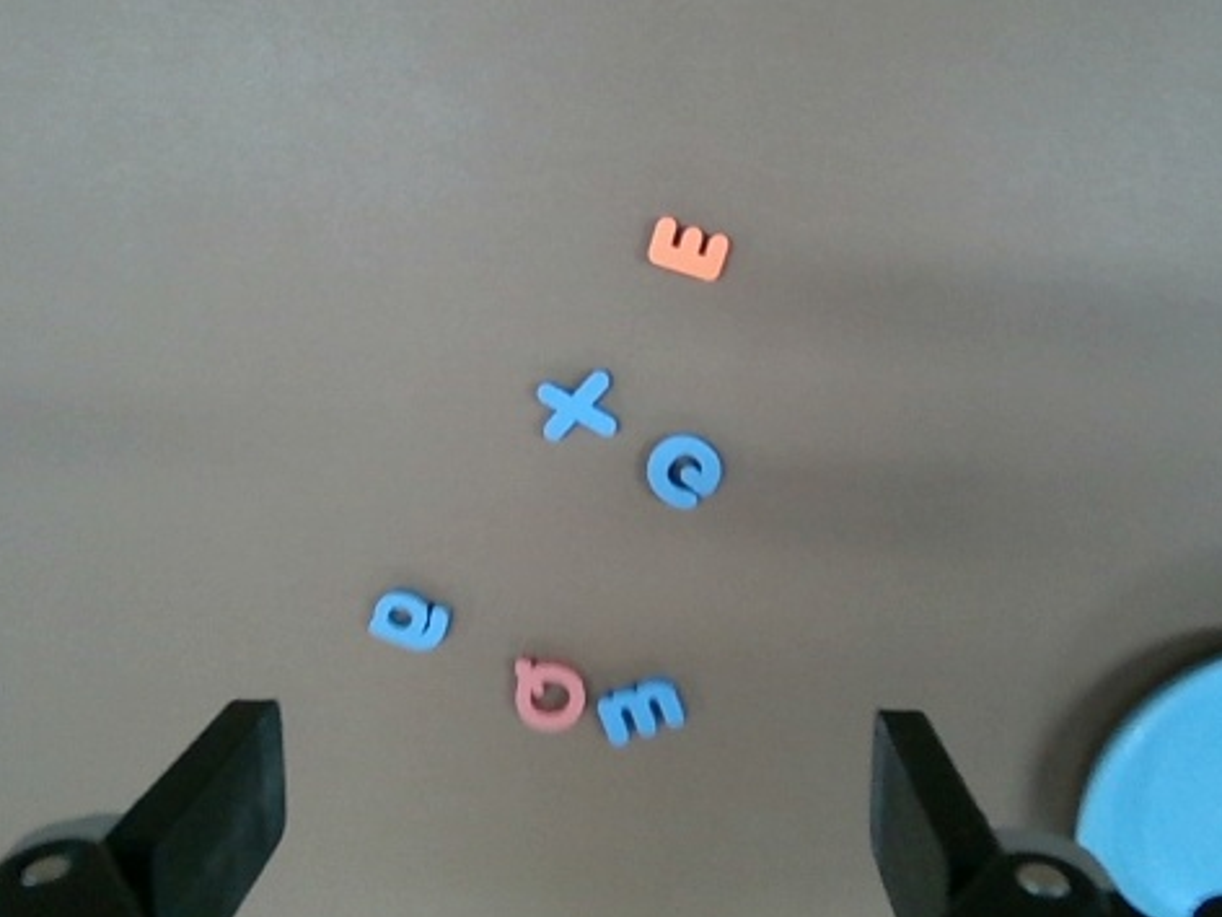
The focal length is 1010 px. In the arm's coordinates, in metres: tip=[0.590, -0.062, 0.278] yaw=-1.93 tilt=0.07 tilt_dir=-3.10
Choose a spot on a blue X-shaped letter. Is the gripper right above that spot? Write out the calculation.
Blue X-shaped letter: pixel (573, 407)
Spot straight below the gripper: (601, 421)
Offset right in the picture ≈ -0.012 m
Offset up in the picture ≈ 0.006 m
Picture right, in the arm's axes = (cos(yaw), sin(yaw)) = (cos(-1.93), sin(-1.93)) = (-0.352, -0.936)
Picture up, in the arm's axes = (-sin(yaw), cos(yaw)) = (0.936, -0.352)
Move = offset right × picture right + offset up × picture up = -0.012 × (-0.352, -0.936) + 0.006 × (0.936, -0.352) = (0.010, 0.009) m
Goal = tip + move = (0.590, -0.062) + (0.010, 0.009) = (0.600, -0.053) m
Length of the move = √(0.010² + 0.009²) = 0.013 m
Lined up (within 0.02 m)? 0.013 < 0.02, so yes
